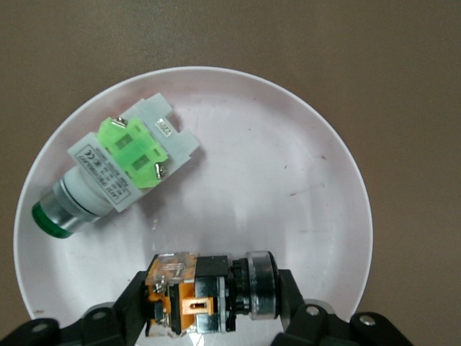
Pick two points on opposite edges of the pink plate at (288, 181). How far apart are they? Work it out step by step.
True size ~ 17.5 cm
Edge pixels: (20, 198), (366, 191)
Apparent size = sqrt((366 - 20)**2 + (198 - 191)**2) = 346 px
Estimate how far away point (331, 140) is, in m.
0.149
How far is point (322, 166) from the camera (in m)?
0.160
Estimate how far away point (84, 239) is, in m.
0.154
